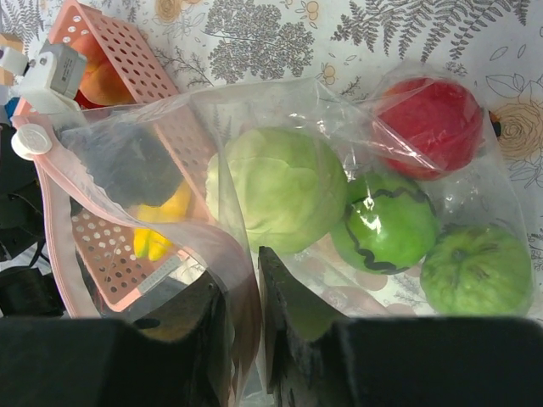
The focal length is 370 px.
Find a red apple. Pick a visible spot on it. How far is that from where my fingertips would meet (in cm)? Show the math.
Where the fingertips would meet: at (247, 252), depth ≈ 14.9 cm
Red apple: at (434, 116), depth ≈ 23.6 cm
Ahead = object depth - fingertip depth = 23.6 - 14.9 = 8.7 cm
Right of the fingertips ≈ 12.1 cm
Down from the fingertips ≈ -7.7 cm
Straight-line distance = √(ahead² + right² + down²) = √(8.7² + 12.1² + (-7.7)²) = 16.8 cm
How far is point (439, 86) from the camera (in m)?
0.244
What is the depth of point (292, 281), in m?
0.103
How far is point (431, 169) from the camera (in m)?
0.249
